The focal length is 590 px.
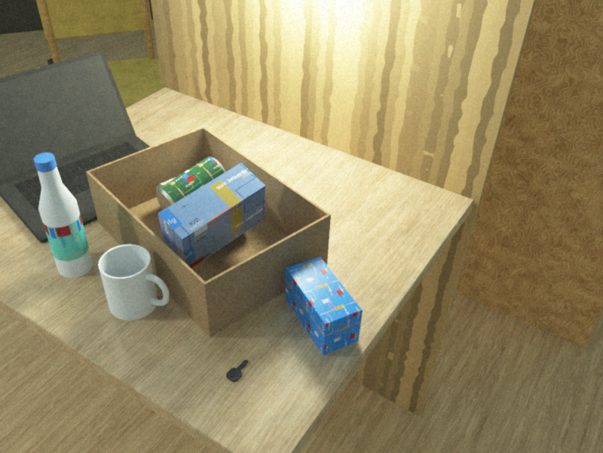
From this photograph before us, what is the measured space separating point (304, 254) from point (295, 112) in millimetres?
500

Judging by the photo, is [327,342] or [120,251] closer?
[327,342]

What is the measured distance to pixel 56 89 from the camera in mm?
1287

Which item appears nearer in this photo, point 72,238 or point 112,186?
point 72,238

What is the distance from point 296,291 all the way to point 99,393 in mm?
1105

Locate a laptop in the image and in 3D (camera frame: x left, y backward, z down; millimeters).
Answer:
[64, 127], at (519, -1302, -217)

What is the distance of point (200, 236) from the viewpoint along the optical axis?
95.8cm

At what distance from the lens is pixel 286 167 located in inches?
52.51

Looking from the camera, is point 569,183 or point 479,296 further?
point 479,296

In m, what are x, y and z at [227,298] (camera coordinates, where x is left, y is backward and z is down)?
(0.117, -0.933, 0.113)

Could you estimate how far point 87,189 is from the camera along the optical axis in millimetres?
1230

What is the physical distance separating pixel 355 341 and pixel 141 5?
195.3 cm

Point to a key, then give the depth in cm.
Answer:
(236,372), 90.0 cm

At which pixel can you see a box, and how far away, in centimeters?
(322, 305), 91.5 centimeters

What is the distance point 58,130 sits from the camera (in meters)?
1.294

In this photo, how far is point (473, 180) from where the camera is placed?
123.5 centimetres

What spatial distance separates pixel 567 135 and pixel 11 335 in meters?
1.822

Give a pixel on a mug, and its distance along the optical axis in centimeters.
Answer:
(132, 289), 93.6 centimeters

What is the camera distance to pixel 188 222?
37.08 inches

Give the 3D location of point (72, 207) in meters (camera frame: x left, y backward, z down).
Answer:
(0.376, -0.976, -0.032)

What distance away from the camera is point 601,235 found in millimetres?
1731
